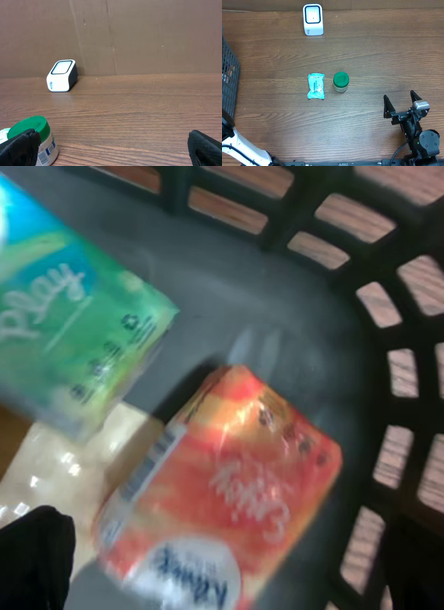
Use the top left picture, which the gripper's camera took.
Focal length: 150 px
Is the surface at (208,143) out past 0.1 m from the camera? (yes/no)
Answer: No.
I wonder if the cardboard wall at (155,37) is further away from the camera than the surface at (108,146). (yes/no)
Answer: Yes.
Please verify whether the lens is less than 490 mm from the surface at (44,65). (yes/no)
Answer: No.
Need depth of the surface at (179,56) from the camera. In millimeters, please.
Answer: 560 mm.
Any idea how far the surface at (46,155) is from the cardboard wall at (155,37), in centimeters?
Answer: 50 cm.
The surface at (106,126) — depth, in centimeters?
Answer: 37 cm.
